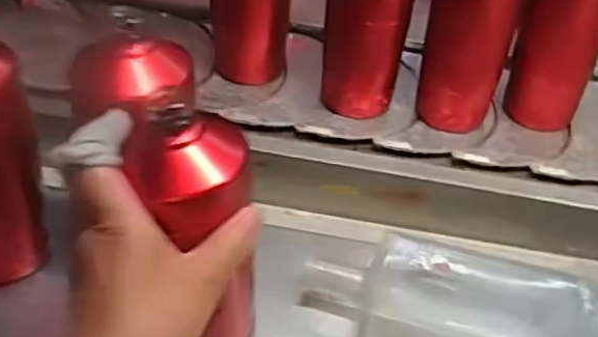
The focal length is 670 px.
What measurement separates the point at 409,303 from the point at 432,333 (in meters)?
0.03

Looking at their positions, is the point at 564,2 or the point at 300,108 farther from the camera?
the point at 300,108

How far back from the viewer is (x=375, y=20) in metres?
0.61

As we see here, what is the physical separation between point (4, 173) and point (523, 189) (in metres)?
0.43

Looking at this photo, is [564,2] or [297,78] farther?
[297,78]

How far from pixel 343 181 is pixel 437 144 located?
10.2cm

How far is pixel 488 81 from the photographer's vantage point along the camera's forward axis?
0.63 m

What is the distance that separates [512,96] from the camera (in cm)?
67.5

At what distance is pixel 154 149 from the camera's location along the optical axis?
0.38 m

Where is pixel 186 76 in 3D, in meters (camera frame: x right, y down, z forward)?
(-0.079, -0.065, 0.476)

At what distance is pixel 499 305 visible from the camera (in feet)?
1.59

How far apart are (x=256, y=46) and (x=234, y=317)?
0.32 m

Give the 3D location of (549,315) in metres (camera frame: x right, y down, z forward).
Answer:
(0.182, 0.106, 0.478)

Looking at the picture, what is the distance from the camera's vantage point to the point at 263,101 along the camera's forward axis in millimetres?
695

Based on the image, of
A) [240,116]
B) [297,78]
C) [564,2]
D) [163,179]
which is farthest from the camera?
[297,78]

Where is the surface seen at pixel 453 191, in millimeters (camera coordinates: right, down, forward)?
(143, 21, 609)

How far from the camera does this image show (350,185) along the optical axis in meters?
0.62

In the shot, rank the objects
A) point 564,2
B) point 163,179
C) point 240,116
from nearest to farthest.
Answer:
point 163,179 → point 564,2 → point 240,116

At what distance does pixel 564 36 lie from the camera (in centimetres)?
61.2

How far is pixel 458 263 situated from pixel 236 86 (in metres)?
0.32

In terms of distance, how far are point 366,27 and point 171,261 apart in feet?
1.10

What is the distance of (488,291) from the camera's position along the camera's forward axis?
49.2 centimetres
